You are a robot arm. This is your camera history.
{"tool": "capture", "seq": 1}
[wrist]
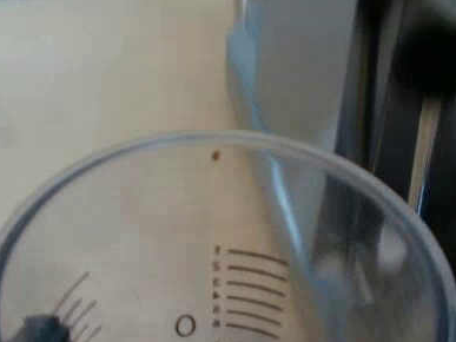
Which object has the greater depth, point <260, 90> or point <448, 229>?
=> point <260, 90>
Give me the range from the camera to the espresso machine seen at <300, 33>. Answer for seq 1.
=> 312 millimeters
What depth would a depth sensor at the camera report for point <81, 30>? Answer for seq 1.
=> 523 millimeters
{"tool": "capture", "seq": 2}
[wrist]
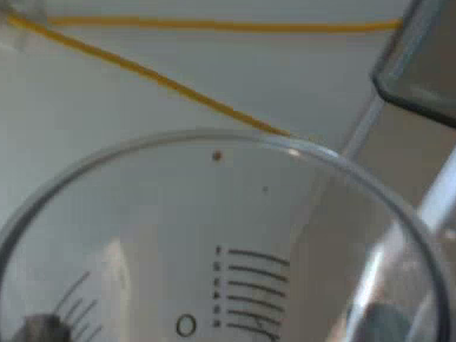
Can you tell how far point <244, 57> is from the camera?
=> 993 millimeters
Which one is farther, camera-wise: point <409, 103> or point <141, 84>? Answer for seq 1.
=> point <141, 84>
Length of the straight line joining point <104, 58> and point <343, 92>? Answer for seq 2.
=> 358 millimeters
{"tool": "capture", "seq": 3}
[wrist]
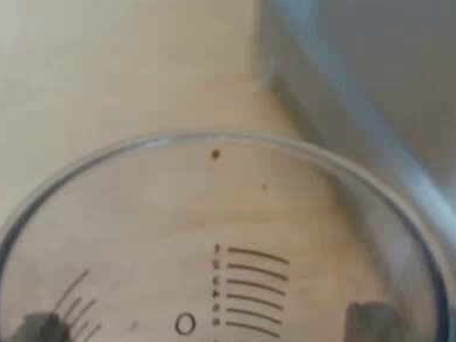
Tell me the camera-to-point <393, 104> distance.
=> 218 millimeters
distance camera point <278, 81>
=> 313 millimeters
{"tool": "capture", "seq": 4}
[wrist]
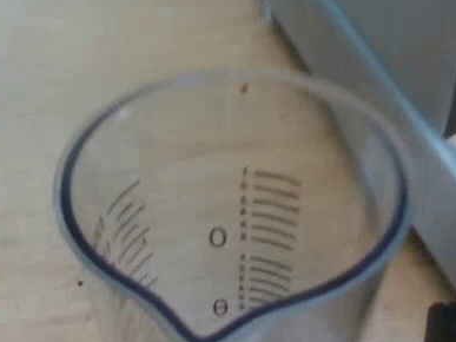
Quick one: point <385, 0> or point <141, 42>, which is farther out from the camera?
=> point <141, 42>
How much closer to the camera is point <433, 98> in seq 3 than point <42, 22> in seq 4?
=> 159 millimeters
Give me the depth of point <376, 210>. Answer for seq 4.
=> 123 millimeters
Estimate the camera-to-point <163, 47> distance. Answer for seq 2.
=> 949 millimeters
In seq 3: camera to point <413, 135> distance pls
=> 207 millimeters
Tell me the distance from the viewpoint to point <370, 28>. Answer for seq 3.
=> 226 millimeters
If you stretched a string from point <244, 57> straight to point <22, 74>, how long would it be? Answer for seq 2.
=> 300 millimeters
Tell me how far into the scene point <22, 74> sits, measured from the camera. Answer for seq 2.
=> 897 millimeters
